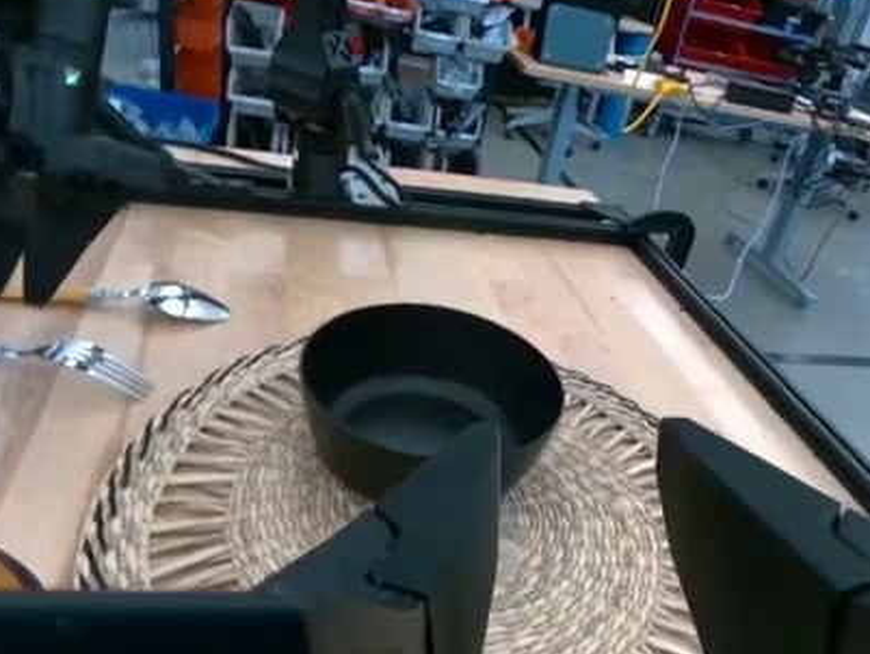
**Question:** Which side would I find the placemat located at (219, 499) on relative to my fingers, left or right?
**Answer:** It's left for the placemat located at (219, 499).

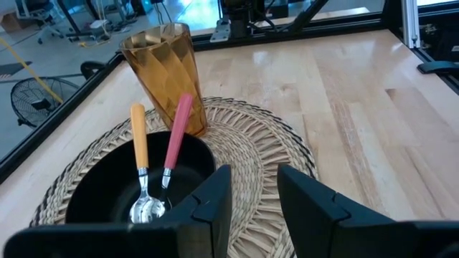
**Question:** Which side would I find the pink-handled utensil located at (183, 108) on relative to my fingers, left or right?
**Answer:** It's left for the pink-handled utensil located at (183, 108).

